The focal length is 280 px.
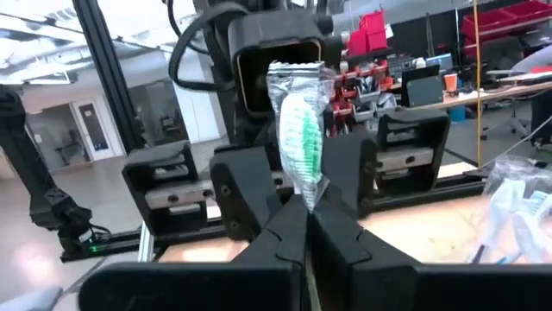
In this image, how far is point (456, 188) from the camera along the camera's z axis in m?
0.566

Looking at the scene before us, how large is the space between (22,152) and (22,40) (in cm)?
437.4

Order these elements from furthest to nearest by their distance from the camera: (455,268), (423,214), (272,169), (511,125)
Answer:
1. (511,125)
2. (423,214)
3. (272,169)
4. (455,268)

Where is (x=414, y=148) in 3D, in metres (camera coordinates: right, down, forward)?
(0.085, -0.006, 0.174)

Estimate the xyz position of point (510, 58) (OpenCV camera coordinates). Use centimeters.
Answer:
(283.5, -120.5, 337.5)

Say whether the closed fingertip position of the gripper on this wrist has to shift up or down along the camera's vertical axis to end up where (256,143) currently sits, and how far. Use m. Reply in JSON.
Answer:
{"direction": "up", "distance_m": 0.027}

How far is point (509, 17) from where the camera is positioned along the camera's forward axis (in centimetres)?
363.8

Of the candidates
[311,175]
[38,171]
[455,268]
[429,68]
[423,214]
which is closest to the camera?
[455,268]

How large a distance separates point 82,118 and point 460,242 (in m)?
4.684

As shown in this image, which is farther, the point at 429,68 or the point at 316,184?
the point at 429,68

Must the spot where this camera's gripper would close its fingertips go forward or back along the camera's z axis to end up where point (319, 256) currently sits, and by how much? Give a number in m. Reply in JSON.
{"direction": "back", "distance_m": 0.027}

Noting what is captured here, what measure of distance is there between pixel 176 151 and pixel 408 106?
6.993ft

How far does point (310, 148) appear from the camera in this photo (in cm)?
9.8

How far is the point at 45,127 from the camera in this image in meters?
3.844

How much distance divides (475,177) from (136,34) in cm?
461.7

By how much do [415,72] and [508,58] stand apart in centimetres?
243.2

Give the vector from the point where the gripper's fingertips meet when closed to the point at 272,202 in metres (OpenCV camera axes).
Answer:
(-0.013, 0.004, 0.028)

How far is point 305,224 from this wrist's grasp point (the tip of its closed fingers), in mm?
31

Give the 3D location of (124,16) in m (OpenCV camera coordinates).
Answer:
(-2.168, -1.984, 3.916)

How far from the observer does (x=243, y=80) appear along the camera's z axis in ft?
0.515

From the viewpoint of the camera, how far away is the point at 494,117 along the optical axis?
336.0cm

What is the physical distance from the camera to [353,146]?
147mm

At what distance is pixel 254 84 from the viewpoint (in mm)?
158

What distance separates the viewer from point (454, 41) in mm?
3811

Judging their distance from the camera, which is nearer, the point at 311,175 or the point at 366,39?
the point at 311,175

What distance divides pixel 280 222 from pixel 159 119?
4617 mm

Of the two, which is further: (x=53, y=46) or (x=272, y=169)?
(x=53, y=46)
